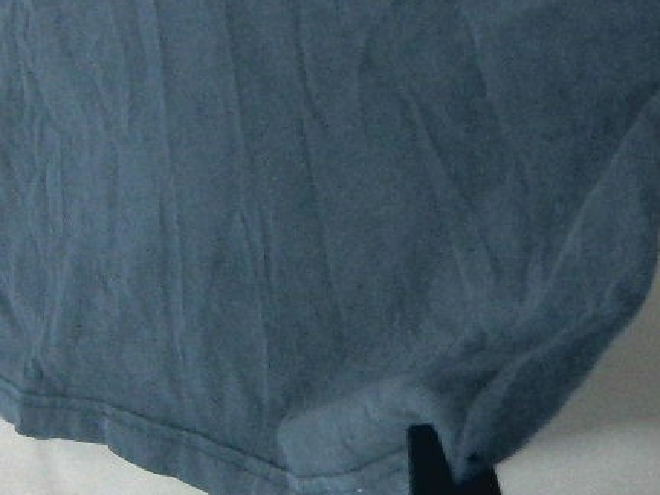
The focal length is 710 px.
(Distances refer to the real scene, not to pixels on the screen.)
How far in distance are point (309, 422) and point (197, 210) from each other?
9.4 centimetres

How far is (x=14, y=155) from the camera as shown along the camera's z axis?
1.138 ft

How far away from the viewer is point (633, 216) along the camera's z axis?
0.170 meters

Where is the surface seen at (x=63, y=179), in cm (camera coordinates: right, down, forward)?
(-12.0, -3.1, 33.0)

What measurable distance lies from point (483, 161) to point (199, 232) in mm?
127

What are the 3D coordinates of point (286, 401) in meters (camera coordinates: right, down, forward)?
(-0.017, 0.060, 0.285)

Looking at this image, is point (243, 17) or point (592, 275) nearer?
point (592, 275)

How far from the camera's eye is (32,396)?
38.0 centimetres

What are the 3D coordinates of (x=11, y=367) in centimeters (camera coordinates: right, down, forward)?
(-16.7, 6.3, 39.2)

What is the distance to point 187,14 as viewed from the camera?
26.6 centimetres

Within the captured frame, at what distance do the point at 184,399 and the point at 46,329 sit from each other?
0.091 meters

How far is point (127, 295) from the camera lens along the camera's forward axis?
0.324 meters

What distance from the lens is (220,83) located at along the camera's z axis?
0.863 feet

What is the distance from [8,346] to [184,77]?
0.199 metres

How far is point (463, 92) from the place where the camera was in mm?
210

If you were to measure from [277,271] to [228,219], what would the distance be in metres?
0.029

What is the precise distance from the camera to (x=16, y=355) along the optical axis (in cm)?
38.6

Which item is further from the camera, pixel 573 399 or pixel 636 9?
pixel 573 399

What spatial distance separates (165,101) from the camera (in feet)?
0.924

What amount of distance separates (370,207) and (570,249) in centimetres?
8.0

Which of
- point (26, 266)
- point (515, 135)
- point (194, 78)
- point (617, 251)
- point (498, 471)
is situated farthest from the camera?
point (26, 266)

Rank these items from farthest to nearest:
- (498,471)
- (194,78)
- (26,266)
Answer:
1. (26,266)
2. (194,78)
3. (498,471)

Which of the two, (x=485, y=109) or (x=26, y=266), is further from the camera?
(x=26, y=266)
